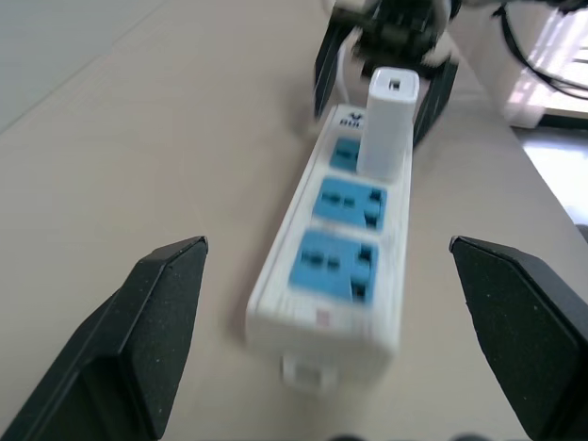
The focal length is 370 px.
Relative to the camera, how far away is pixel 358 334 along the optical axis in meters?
0.133

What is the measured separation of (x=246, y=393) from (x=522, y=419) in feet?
0.344

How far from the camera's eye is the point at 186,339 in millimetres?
85

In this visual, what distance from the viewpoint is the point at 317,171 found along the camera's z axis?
0.199 metres

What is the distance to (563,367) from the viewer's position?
0.200ft

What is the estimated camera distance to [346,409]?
0.150 m

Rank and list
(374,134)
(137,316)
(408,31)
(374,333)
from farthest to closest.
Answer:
(408,31) → (374,134) → (374,333) → (137,316)

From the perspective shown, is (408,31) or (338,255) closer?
(338,255)

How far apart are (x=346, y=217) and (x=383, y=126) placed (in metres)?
0.047

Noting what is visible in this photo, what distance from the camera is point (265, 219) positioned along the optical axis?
0.222m

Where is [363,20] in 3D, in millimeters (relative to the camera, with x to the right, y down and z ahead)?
(47, -136, 251)

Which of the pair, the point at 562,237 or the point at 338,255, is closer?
the point at 338,255

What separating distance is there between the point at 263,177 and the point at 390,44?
0.421 feet

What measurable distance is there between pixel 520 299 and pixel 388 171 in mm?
127

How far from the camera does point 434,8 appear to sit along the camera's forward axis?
0.783 ft

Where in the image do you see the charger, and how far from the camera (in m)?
(387, 122), 0.176 m

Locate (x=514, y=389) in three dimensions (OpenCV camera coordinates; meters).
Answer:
(0.045, 0.034, 0.075)

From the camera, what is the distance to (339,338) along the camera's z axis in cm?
13.4
